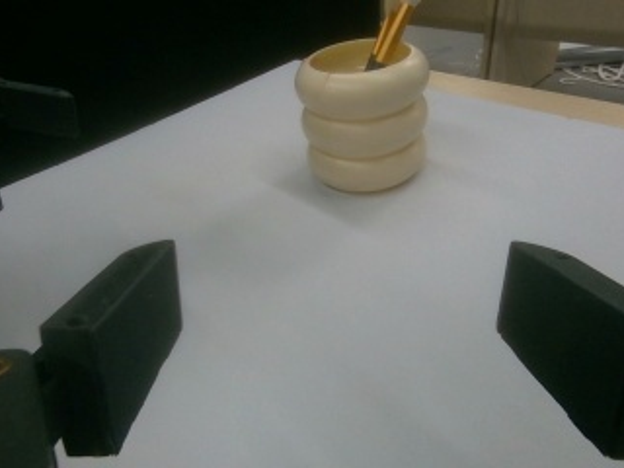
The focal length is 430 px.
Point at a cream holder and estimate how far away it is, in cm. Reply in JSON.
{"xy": [365, 106], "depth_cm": 30.0}
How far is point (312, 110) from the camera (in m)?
0.324
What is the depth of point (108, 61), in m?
0.826
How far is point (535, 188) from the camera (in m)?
0.325
